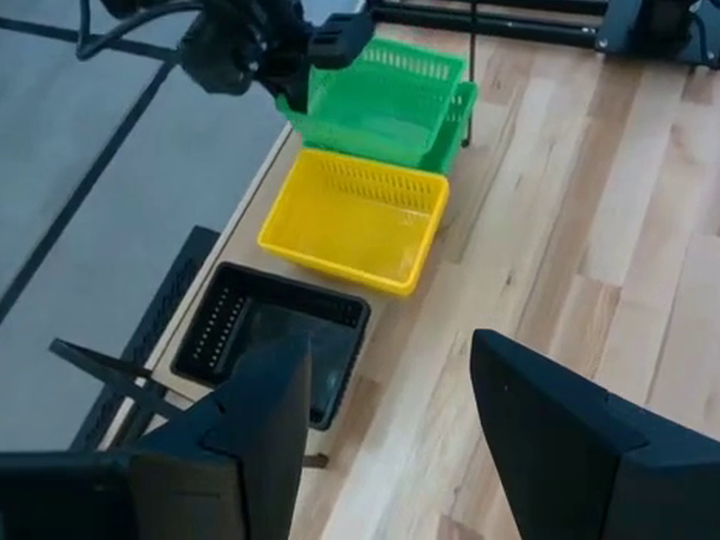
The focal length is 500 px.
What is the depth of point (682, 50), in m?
0.553
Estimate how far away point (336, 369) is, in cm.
47.0
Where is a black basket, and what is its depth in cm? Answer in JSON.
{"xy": [262, 307], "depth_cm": 50.9}
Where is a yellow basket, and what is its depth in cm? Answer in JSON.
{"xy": [358, 209], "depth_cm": 54.3}
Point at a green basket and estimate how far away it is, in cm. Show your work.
Pixel: (378, 101)
Opposite edges: (354, 155), (382, 39)
Span in the image = √((382 − 354)² + (155 − 39)²) = 119 px
True span ≈ 12.2 cm
Distance = focal length × true span / span in the image = 500 × 12.2 / 119 = 51.3 cm
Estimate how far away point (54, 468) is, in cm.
3.6
